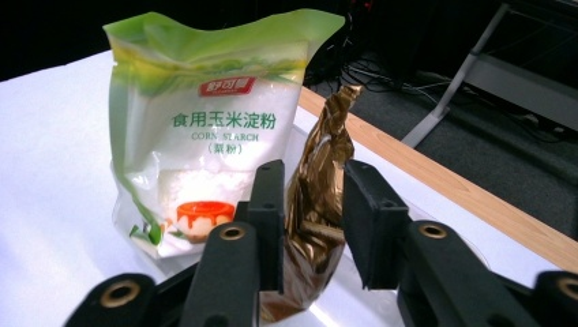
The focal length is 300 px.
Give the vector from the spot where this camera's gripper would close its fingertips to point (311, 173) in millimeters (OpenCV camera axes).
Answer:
(0, -3, -5)

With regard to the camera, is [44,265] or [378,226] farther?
[44,265]

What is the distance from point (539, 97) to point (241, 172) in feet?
5.261

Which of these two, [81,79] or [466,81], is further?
[466,81]

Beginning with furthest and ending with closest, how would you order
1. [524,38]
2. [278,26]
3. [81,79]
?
[524,38]
[81,79]
[278,26]

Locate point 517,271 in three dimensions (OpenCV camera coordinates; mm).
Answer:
(223, 106, 286)

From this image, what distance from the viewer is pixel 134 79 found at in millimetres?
160

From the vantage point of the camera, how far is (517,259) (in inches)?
11.64

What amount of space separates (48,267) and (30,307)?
29 mm

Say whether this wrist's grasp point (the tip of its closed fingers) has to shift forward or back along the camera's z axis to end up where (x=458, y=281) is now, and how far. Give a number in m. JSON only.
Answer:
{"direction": "back", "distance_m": 0.059}

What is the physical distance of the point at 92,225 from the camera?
0.259 meters

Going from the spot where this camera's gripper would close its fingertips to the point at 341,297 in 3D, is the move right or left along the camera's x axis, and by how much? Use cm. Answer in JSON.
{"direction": "right", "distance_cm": 3.6}

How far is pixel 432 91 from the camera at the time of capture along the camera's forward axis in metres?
1.753

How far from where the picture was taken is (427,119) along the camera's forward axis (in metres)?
1.552

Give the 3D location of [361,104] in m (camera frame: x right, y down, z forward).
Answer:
(0.403, -0.325, 1.624)

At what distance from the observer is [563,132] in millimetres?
1622

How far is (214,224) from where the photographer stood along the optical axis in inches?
8.49

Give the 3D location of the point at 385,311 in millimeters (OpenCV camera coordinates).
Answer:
(80, 123, 245)

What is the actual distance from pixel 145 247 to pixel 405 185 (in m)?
0.276

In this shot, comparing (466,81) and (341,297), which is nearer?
(341,297)

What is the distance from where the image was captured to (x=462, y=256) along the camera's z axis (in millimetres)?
60

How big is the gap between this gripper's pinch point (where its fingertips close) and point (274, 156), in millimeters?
113

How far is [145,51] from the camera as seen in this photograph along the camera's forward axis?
0.146 metres

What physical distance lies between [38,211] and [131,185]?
127 millimetres

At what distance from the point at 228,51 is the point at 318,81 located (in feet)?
5.251

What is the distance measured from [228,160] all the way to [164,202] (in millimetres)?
54

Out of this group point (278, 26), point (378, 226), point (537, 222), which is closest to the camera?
point (378, 226)
